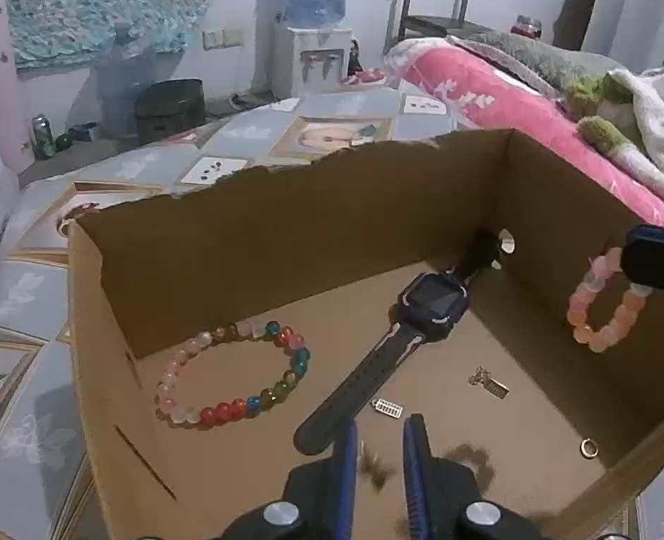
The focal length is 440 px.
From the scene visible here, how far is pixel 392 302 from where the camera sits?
30.6cm

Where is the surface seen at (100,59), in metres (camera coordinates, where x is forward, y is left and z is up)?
(1.411, 0.926, 0.859)

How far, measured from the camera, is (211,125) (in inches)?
21.04

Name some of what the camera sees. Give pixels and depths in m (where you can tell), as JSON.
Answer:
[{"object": "open cardboard box", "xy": [302, 190], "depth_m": 0.249}, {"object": "dark watch", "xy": [430, 304], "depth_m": 0.287}, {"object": "gold ring", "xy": [587, 449]}, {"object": "pink bead bracelet", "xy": [604, 307]}, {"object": "multicoloured bead bracelet", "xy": [232, 375]}, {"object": "small brown charm", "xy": [377, 467], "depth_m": 0.216}]

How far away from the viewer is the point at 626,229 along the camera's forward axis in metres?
0.227

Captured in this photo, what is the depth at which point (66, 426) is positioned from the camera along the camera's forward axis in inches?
8.83

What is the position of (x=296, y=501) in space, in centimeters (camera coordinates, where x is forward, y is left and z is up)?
(8.3, 0.8, -4.8)

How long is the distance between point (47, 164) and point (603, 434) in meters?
1.877

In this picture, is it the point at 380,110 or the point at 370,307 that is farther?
the point at 380,110

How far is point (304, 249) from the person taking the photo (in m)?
0.276

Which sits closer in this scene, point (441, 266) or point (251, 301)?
point (251, 301)

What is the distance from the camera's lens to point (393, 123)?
53.2 centimetres

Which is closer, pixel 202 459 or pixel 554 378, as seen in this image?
pixel 202 459

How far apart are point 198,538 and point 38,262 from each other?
0.292 meters

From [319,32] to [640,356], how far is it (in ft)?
5.648

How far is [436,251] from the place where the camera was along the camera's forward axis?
1.121 feet

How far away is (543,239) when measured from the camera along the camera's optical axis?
29.6 centimetres

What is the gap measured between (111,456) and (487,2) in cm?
250.3
